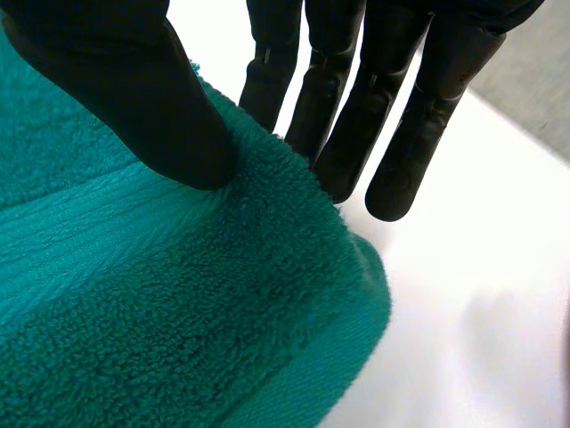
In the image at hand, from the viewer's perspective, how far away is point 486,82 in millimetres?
479

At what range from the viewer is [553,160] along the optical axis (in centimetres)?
39.7

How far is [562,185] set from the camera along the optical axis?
0.35 meters

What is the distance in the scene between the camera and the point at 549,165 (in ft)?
1.24

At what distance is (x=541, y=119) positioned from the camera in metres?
0.46

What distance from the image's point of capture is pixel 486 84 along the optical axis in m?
0.48

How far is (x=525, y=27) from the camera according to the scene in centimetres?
43.1

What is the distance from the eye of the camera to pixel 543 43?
1.401ft

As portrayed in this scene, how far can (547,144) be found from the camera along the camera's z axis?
455 millimetres
